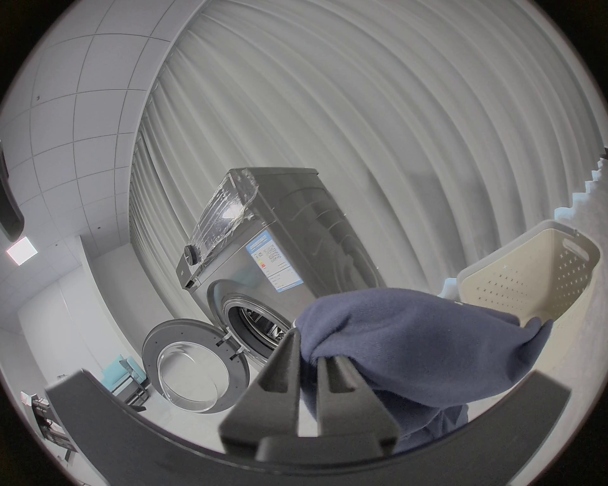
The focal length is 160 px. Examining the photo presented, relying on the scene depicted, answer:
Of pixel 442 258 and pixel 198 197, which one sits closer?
pixel 442 258

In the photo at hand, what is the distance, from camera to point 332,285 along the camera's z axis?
320 millimetres

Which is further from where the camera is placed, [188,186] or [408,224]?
[188,186]

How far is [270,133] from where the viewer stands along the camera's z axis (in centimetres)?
76.9

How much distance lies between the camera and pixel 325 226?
0.416 metres

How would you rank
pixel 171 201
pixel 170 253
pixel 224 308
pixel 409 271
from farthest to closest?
pixel 170 253 → pixel 171 201 → pixel 409 271 → pixel 224 308

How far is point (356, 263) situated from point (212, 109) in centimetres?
130.0

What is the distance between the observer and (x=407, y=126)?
19.22 inches

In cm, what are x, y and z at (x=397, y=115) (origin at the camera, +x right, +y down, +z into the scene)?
(36.6, -49.7, 49.1)

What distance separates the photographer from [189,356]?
1.422 ft

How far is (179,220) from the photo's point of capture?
1.251 metres

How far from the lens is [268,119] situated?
0.687m

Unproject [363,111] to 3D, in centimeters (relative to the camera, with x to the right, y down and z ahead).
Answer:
(26.0, -58.2, 58.5)

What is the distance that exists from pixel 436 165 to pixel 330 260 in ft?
1.950

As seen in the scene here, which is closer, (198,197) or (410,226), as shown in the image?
(410,226)

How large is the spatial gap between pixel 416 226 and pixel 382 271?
0.885 ft

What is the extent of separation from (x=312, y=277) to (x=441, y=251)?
75.5 centimetres

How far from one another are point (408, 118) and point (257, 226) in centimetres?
69.5

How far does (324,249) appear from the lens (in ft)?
1.188

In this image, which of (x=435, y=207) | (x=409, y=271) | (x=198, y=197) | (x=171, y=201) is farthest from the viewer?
(x=171, y=201)

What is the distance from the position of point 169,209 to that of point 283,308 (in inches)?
67.95

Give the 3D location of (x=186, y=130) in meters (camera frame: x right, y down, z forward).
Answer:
(-0.889, -0.847, 0.923)

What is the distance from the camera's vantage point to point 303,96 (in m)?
0.623
